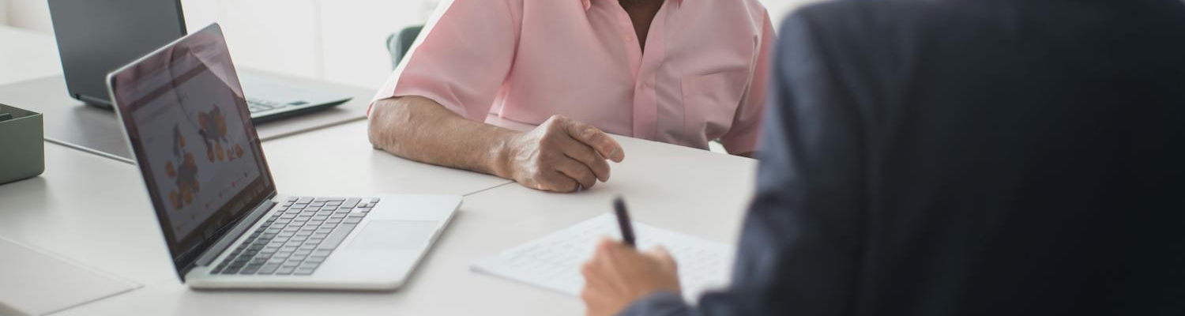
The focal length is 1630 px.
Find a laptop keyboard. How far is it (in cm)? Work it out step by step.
Location: (296, 237)
Edge pixels: (211, 273), (378, 199)
Apparent size = sqrt((378 - 211)**2 + (273 - 199)**2) = 183 px
Real size ~ 19.2 cm
Distance from the camera = focal length * real size / apparent size = 1630 * 19.2 / 183 = 171.0 cm
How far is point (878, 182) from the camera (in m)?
1.199
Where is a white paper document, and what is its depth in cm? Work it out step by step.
Location: (581, 242)
Edge pixels: (472, 266), (735, 252)
Apparent size = sqrt((735 - 472)**2 + (266 - 252)**2) = 263 px
Real size ~ 27.0 cm
Distance from the camera = focal length * real size / apparent size = 1630 * 27.0 / 263 = 167.3 cm
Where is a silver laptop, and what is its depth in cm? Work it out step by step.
Location: (242, 187)
Edge pixels: (107, 83), (396, 287)
Apparent size = sqrt((396 - 107)**2 + (287 - 83)**2) = 354 px
Real size ~ 36.3 cm
Distance from the camera = focal length * real size / apparent size = 1630 * 36.3 / 354 = 167.1 cm
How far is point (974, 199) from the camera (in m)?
1.209
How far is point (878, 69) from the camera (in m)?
1.202
